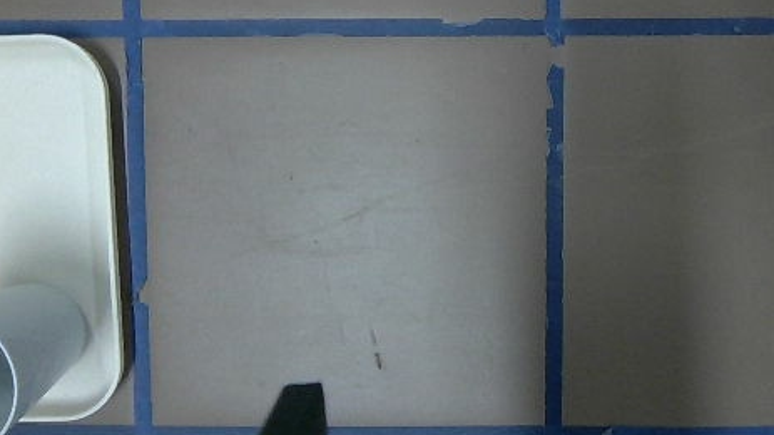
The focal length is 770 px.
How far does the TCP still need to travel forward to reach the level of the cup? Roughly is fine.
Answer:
about 223 millimeters
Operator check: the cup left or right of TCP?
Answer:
left
